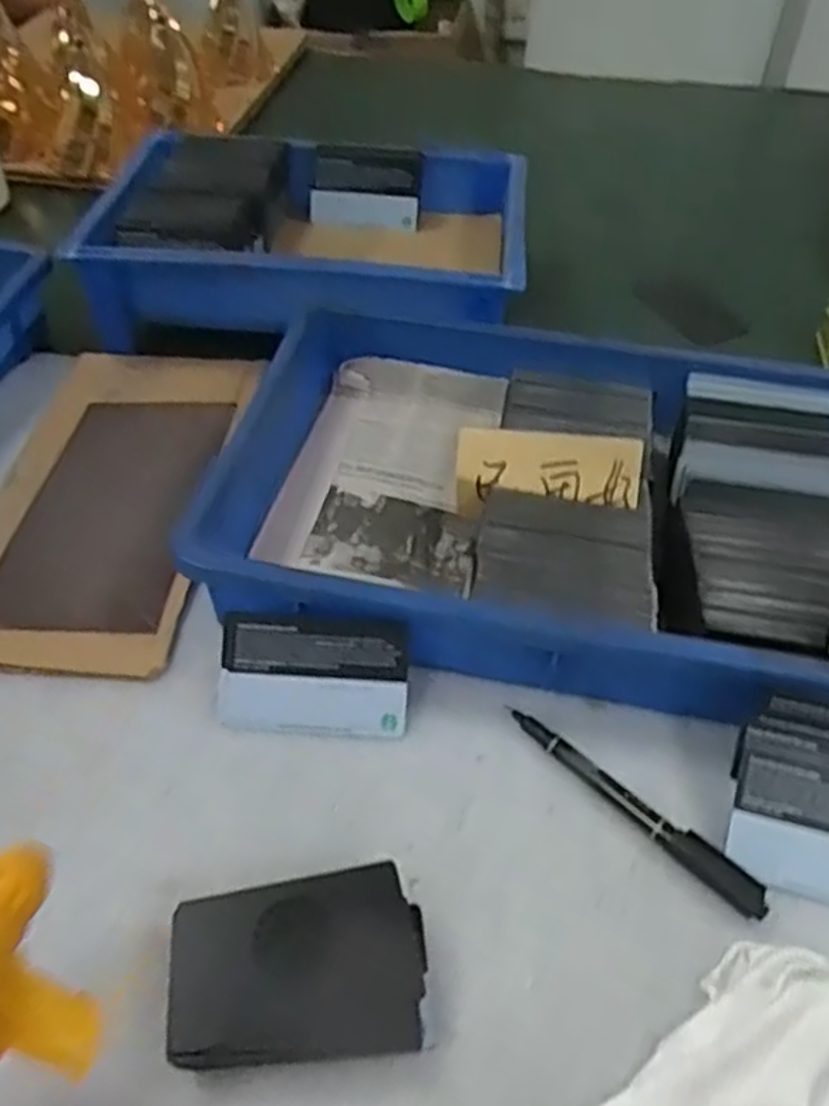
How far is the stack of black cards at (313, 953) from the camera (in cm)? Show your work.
Edge pixels: (168, 968), (427, 968)
Real span across the view ≈ 9.6 cm
Span in pixels = 427 − 168 = 259 px
Focal length ≈ 900 px
Distance = focal length × real span ÷ span in pixels = 900 × 9.6 ÷ 259 = 33.4 cm
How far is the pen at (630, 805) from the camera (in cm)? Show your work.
Edge pixels: (518, 709), (766, 912)
Real span across the view ≈ 14.1 cm
Span in pixels = √((766 − 518)² + (912 − 709)²) = 320 px
Distance = focal length × real span ÷ span in pixels = 900 × 14.1 ÷ 320 = 39.7 cm
